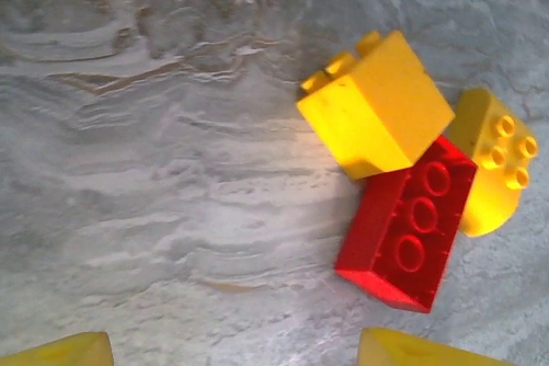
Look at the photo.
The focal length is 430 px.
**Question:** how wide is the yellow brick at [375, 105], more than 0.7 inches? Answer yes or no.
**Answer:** yes

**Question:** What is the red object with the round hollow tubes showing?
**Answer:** It is a red plastic toy building brick, showing its underside.

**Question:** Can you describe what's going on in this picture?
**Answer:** Three plastic toy bricks, one red and two yellow, sit close together on the right side of a grey, marble-patterned surface. The tips of two yellow gripper fingers show along the bottom edge. The left side of the surface is empty.

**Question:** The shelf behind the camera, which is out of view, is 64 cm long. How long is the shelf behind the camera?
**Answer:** 64 cm

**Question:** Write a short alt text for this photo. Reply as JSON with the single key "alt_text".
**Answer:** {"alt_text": "Three toy building bricks, two yellow and one red, piled together on a grey marbled surface."}

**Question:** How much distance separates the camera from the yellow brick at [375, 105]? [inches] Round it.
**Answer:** 6 inches

